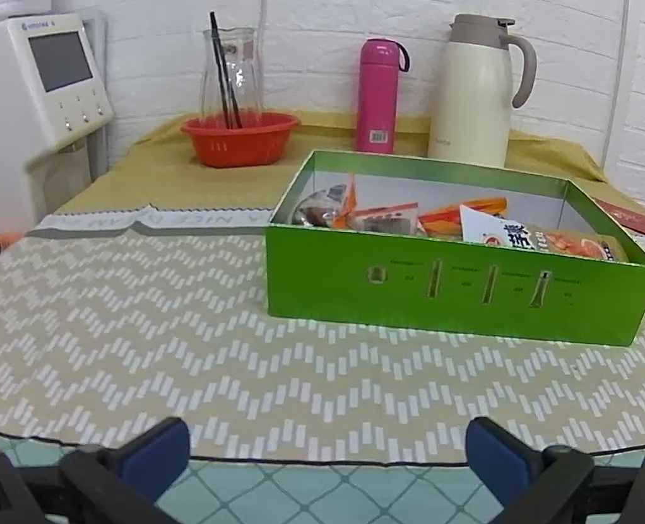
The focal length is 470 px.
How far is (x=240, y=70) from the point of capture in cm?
65.7

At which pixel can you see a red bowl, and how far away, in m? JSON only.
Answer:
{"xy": [239, 138], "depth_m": 0.638}

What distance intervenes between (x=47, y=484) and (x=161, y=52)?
2.701ft

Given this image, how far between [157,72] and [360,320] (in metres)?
0.669

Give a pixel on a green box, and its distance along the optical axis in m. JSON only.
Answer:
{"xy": [460, 292], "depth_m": 0.298}

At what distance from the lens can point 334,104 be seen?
0.792 m

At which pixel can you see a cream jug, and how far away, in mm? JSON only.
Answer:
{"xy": [479, 91], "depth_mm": 662}

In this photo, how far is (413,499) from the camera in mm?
194

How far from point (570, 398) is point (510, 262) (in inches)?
3.71

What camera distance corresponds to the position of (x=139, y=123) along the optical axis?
80.3 centimetres

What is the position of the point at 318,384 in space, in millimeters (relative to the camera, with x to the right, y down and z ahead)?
(-3, 71, 265)

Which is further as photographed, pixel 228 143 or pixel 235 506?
pixel 228 143

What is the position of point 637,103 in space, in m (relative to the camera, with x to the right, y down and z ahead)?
(0.615, -0.335, 0.746)

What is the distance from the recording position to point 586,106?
766 millimetres

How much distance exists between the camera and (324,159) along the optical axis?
480 mm

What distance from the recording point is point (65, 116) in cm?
62.0

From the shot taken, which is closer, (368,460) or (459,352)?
(368,460)

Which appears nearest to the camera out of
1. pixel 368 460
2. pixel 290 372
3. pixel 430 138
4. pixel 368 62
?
pixel 368 460

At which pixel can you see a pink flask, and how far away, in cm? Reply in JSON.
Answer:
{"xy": [378, 97], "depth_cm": 71.2}

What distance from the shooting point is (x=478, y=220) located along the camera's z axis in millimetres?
328

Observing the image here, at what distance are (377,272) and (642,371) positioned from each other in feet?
0.679
